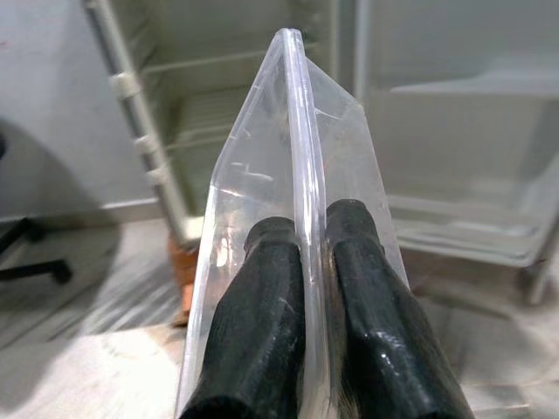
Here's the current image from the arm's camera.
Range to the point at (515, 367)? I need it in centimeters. Roughly 82.0 cm from the viewpoint.
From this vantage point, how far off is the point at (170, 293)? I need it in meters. The point at (170, 293) sits about 1.054 m away.
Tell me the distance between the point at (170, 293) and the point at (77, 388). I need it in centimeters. I get 32.0 cm.
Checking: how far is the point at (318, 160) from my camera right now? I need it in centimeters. Depth: 9.5 cm.
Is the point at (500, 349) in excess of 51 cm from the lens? Yep.
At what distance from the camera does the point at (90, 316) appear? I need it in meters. Roughly 1.013 m.
